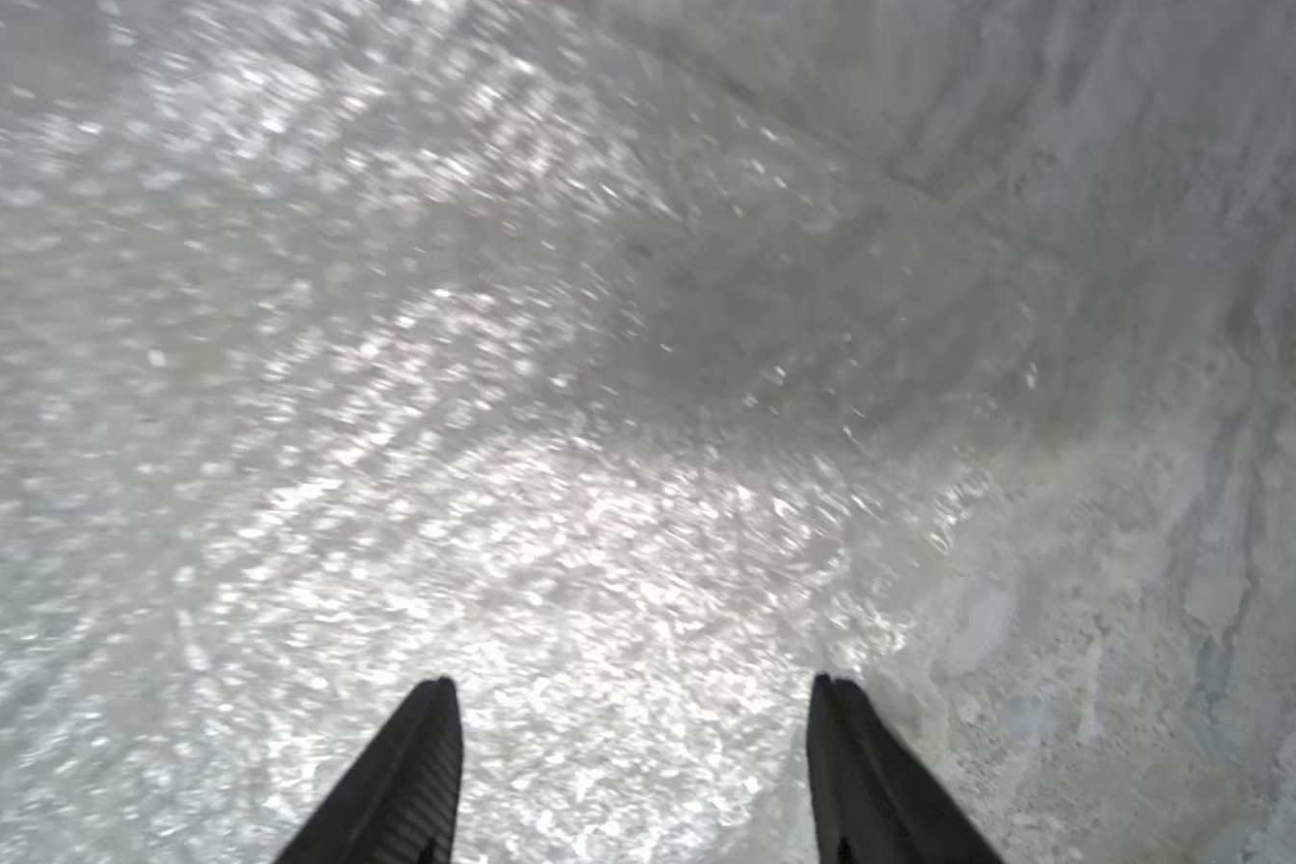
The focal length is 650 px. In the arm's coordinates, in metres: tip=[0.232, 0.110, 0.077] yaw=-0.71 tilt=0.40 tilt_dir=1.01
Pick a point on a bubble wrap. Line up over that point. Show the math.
Bubble wrap: at (276, 341)
Going straight down, the gripper lands at: (635, 534)
Gap right in the picture ≈ -0.092 m
Gap up in the picture ≈ 0.046 m
Picture right, in the arm's axes = (cos(yaw), sin(yaw)) = (cos(-0.71), sin(-0.71)) = (0.758, -0.652)
Picture up, in the arm's axes = (-sin(yaw), cos(yaw)) = (0.652, 0.758)
Move = gap right × picture right + gap up × picture up = -0.092 × (0.758, -0.652) + 0.046 × (0.652, 0.758) = (-0.040, 0.095) m
Goal = tip + move = (0.232, 0.110) + (-0.040, 0.095) = (0.192, 0.205) m
Length of the move = √((-0.040)² + 0.095²) = 0.103 m
Lined up already (within 0.02 m)? 0.103 ≥ 0.02, so no
